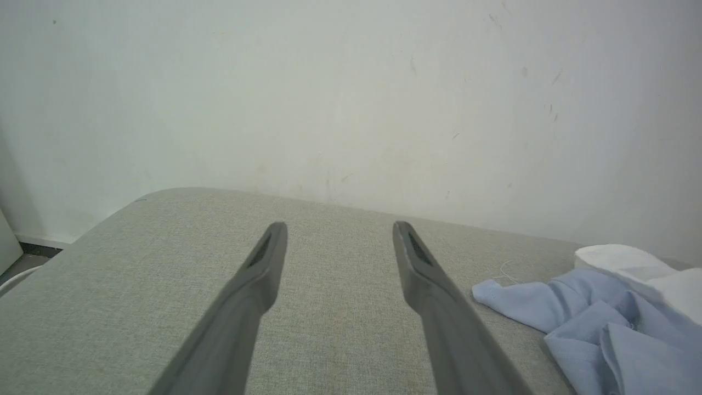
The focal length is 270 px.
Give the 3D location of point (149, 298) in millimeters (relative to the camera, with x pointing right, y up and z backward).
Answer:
(-175, -95, -234)

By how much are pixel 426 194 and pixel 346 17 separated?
1.226 ft

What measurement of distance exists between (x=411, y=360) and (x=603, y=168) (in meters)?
0.626

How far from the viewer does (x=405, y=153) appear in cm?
54.7

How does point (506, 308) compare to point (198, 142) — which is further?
point (198, 142)

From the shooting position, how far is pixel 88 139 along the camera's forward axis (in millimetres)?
550

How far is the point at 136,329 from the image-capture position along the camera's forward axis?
0.208 m

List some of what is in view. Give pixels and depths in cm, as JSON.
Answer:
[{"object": "garment", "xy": [603, 329], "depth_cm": 21.4}]

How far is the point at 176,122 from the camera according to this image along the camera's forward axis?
53.0 cm

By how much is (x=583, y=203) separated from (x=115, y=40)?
1.001m

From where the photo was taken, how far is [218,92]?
19.76 inches

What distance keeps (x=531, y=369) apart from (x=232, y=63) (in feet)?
1.910

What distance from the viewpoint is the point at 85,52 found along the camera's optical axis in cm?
46.9

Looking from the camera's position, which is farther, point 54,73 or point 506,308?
point 54,73

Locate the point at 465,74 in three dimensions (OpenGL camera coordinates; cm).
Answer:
(20.8, 20.9, -47.3)

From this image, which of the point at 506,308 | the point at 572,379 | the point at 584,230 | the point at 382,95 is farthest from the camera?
the point at 584,230

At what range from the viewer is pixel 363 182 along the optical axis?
0.583 metres

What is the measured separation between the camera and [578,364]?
7.86 inches
